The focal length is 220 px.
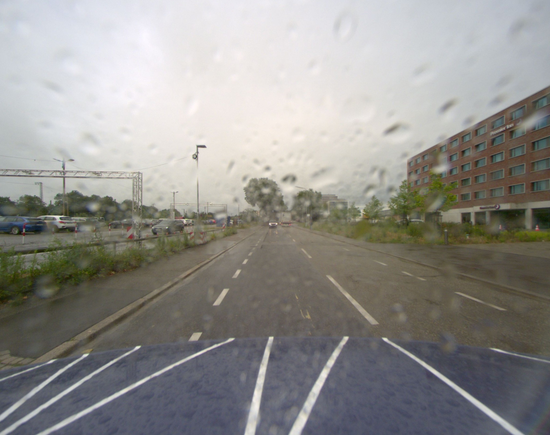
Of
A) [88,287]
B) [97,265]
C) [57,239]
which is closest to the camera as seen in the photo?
[88,287]

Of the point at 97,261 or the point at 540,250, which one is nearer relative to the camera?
the point at 97,261

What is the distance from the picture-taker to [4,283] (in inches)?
153

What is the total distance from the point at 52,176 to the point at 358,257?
13.5 meters

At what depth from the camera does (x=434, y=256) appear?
936 cm

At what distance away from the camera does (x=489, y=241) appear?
13668 mm

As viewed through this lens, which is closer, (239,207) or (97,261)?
(97,261)

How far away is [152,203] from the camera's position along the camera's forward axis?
1086 cm

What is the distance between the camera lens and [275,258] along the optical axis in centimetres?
906

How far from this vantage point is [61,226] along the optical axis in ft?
67.0

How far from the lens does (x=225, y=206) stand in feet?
91.5

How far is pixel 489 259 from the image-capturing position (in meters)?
8.48

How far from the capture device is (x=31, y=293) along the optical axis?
4.39 meters

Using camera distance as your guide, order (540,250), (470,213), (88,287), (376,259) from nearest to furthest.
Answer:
(88,287) → (376,259) → (540,250) → (470,213)

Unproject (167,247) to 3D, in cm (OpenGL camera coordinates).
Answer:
(-495, -141, -1005)

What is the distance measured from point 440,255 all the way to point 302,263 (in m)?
6.35

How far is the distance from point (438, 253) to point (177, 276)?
433 inches

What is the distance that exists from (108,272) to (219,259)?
4.37 metres

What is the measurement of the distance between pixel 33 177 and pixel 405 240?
20.8 meters

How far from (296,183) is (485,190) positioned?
3503 cm

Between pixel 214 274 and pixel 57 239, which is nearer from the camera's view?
pixel 214 274

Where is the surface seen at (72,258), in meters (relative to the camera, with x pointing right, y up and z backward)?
(-5.06, -1.03, -5.42)

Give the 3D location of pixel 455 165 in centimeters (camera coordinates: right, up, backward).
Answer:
(3961, 1136, -4976)
